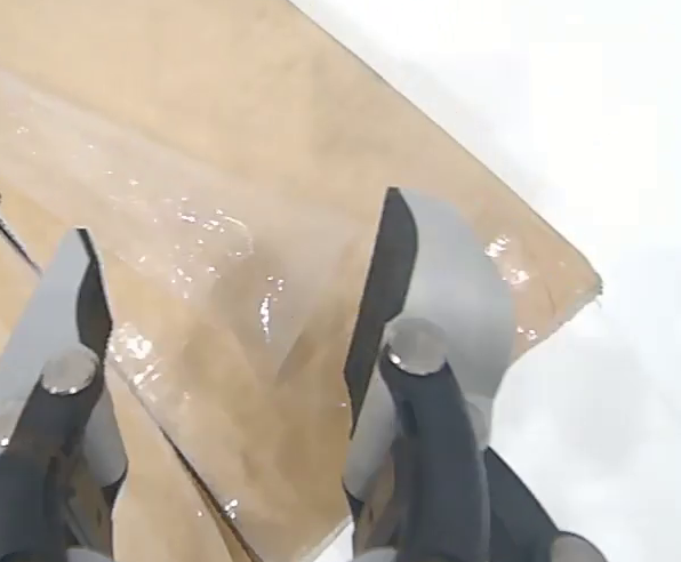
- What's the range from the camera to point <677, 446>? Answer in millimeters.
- Roughly 310 millimeters
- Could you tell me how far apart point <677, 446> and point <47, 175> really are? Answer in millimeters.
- Roughly 321 millimeters
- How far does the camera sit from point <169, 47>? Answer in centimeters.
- Roughly 16.6 centimeters
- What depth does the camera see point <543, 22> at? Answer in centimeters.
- Roughly 29.1 centimeters
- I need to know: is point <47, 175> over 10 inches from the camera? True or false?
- False
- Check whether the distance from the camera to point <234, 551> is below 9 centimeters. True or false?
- False
